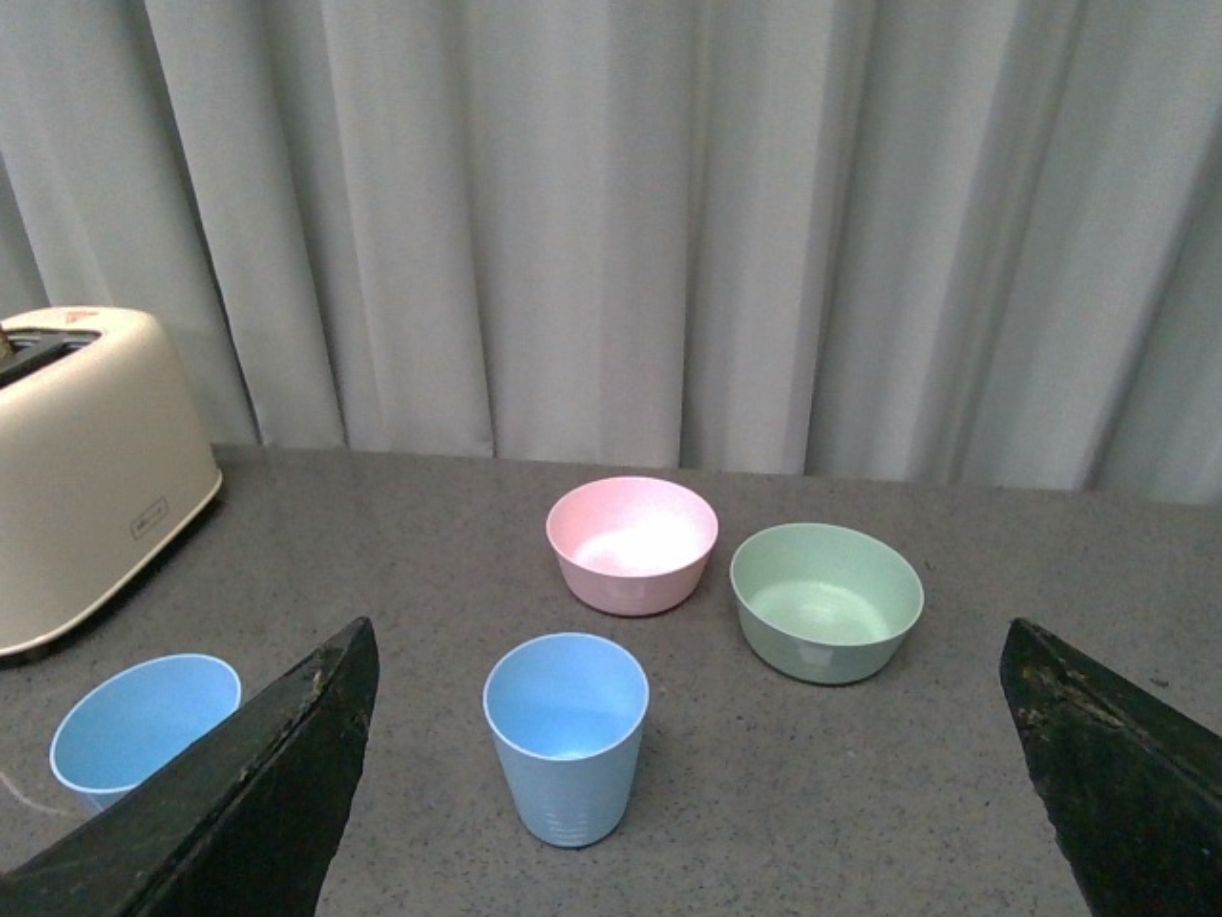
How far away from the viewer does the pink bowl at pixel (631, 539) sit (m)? 0.586 m
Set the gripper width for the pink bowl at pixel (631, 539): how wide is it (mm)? 113 mm
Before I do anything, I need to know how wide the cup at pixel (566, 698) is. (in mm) 74 mm
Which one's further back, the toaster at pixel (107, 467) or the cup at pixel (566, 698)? the toaster
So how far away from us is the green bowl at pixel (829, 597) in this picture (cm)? 52.8 cm
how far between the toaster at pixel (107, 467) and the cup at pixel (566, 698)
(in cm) 35.6 cm
